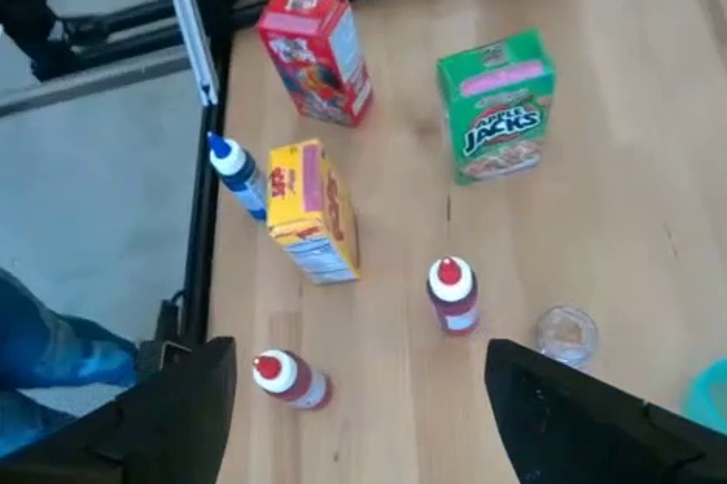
Which way — right or left — should the gripper move to back off from the red bottle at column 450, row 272?
=> Left
Which direction, right or left, would a robot push the red nozzle cap at column 268, row 364 to get it to the red bottle?
=> Right
To get the red nozzle cap at column 268, row 364 over to the green carton at column 498, row 76, would it have to go right or left in the image?
=> Right
Which direction on screen, down or up, brings the green carton at column 498, row 76 to the red bottle?
=> Down
